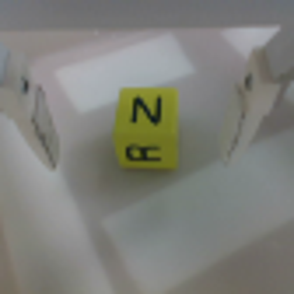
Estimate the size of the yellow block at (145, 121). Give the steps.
Real size: about 4.4 cm
Opposite edges: (145, 89), (145, 166)
Apparent size = 166 - 89 = 77 px
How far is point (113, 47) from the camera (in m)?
0.294
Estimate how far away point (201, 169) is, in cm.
22.4
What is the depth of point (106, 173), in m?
0.223
